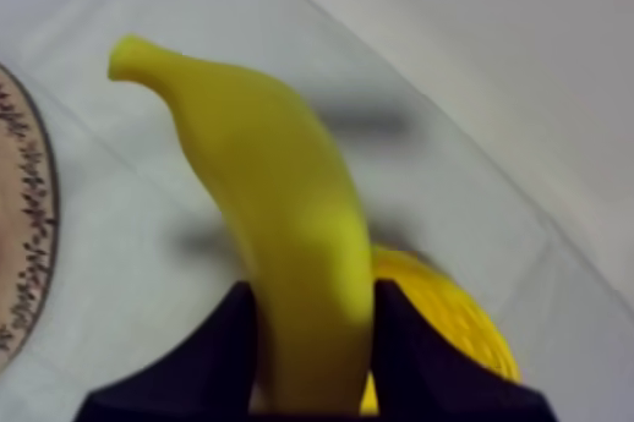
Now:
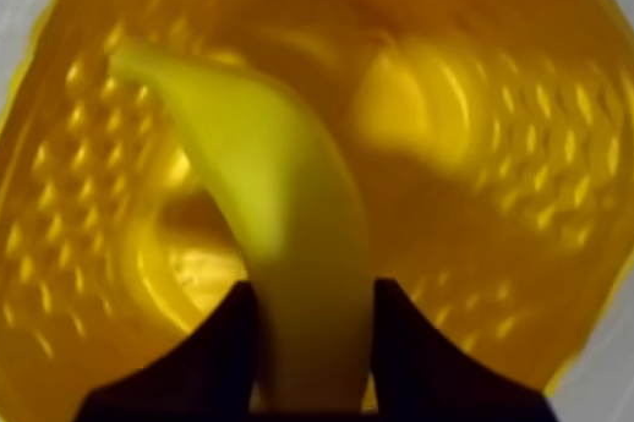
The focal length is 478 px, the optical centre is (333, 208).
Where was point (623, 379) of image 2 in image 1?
out of view
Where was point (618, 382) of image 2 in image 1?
out of view
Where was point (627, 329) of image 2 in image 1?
out of view
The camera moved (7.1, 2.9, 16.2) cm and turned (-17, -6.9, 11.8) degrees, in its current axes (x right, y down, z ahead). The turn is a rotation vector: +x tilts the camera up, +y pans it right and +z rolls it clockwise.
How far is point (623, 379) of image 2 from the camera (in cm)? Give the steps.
Match in image 1: out of view, so can't triangulate
Estimated depth ≈ 25.9 cm
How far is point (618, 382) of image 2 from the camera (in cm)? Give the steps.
Match in image 1: out of view, so can't triangulate
Estimated depth ≈ 25.8 cm
